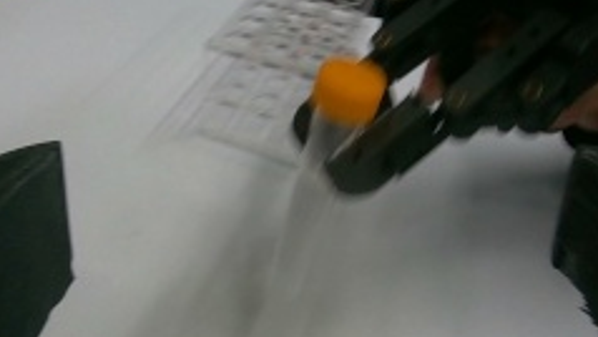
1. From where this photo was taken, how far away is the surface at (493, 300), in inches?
12.3 in
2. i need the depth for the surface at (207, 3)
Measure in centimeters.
50.4 cm
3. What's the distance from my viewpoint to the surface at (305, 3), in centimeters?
39.0 cm
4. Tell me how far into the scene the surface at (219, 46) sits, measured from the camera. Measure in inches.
12.6 in
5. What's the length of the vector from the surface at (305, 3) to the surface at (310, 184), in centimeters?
23.2 cm
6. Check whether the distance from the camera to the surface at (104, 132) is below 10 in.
No
